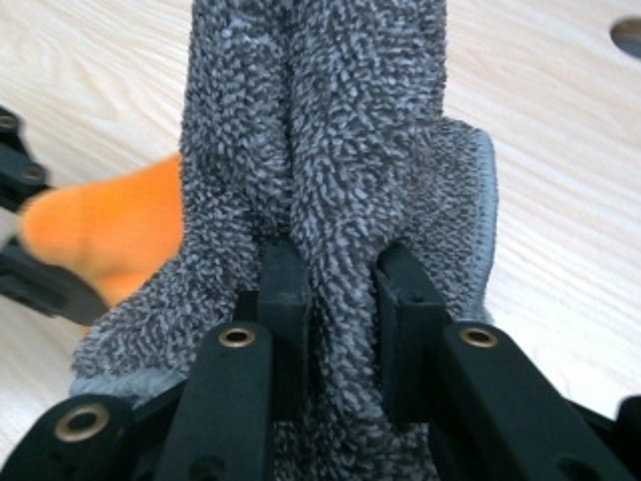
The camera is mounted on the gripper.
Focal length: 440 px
Operator: Does the camera see point x=545, y=215 at a greater distance than point x=127, y=55? Reply YES or NO.
Robot: NO
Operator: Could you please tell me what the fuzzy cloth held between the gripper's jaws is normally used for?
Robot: A cloth like this is normally used for wiping, drying or cleaning things.
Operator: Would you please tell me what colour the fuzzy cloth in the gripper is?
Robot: The fuzzy cloth is a mottled mix of dark and light grey.
Operator: how far the grey cloth at x=341, y=129 from the spot at x=105, y=231
Round it.
Robot: 8 cm
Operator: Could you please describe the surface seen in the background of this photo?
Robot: The background is a pale surface with a wood-grain pattern.
Operator: which is nearer, point x=33, y=249 or point x=9, y=429
Robot: point x=33, y=249
Operator: Say whether the grey cloth at x=341, y=129 sits closer to the lens than the spot at x=105, y=231 does. Reply YES or NO.
Robot: YES
